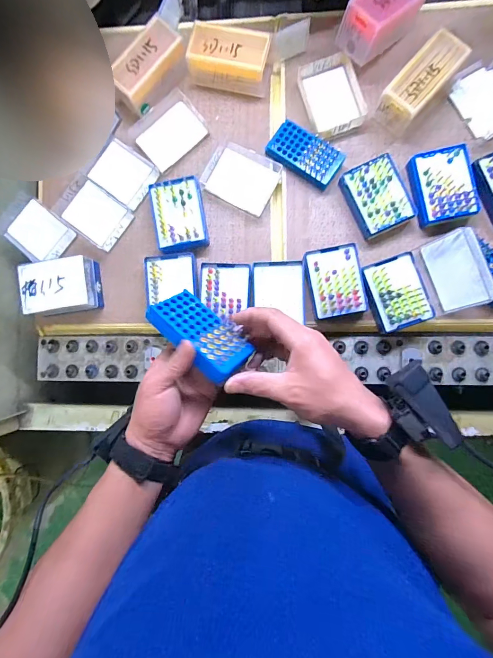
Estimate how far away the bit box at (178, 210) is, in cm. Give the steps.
Opposite edges: (172, 180), (184, 251)
Actual span ≈ 11.5 cm
Span in pixels = √((184 - 172)² + (251 - 180)²) = 72 px
Focal length ≈ 330 px
Depth = focal length × actual span / span in pixels = 330 × 11.5 / 72 = 52.7 cm
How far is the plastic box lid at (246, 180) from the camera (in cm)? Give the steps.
Opposite edges: (208, 162), (272, 196)
Actual span ≈ 11.6 cm
Span in pixels = √((272 - 208)² + (196 - 162)²) = 72 px
Depth = focal length × actual span / span in pixels = 330 × 11.6 / 72 = 53.2 cm
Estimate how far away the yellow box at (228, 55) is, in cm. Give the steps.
Opposite edges: (185, 52), (265, 65)
Actual span ≈ 12.9 cm
Span in pixels = √((265 - 185)² + (65 - 52)²) = 81 px
Depth = focal length × actual span / span in pixels = 330 × 12.9 / 81 = 52.6 cm
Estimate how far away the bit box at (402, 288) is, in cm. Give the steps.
Opposite edges: (384, 260), (408, 327)
Actual span ≈ 10.7 cm
Span in pixels = √((408 - 384)² + (327 - 260)²) = 71 px
Depth = focal length × actual span / span in pixels = 330 × 10.7 / 71 = 49.7 cm
